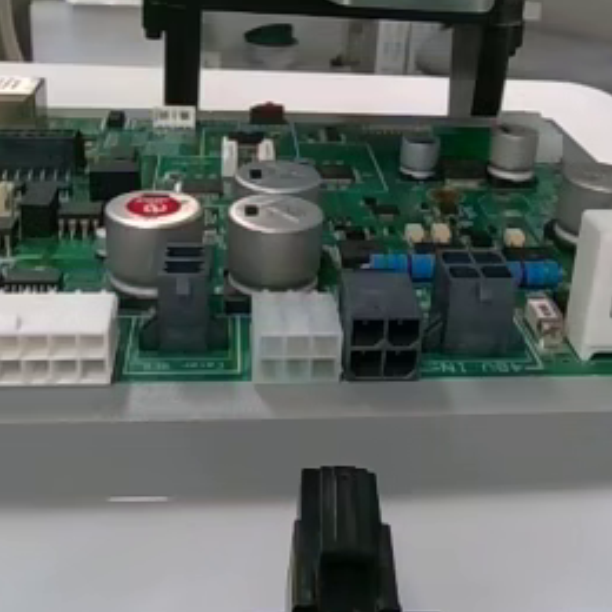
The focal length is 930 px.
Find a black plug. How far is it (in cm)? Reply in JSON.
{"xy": [340, 537], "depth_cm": 11.8}
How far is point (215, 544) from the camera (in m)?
0.16
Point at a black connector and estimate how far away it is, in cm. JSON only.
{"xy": [389, 321], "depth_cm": 15.4}
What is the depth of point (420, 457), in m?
0.15
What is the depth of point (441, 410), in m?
0.15
